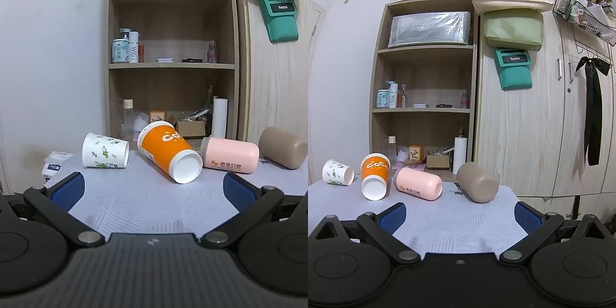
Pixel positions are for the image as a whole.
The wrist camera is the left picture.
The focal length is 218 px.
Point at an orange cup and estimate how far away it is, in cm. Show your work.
Position in the image: (168, 156)
Edges: (158, 167), (182, 137)
Size in pixels = sqrt((182 - 158)^2 + (167 - 137)^2) = 38 px
True size: about 6.8 cm
Depth = focal length * true size / size in pixels = 218 * 6.8 / 38 = 39.0 cm
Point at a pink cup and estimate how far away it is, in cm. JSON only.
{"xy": [230, 158], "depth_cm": 38.6}
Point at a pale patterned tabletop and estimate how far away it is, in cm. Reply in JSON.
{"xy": [149, 206], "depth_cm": 29.5}
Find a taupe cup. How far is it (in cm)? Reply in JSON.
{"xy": [283, 147], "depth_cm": 39.4}
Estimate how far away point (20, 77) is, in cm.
111.7
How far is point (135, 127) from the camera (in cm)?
96.8
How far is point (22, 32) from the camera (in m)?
1.06
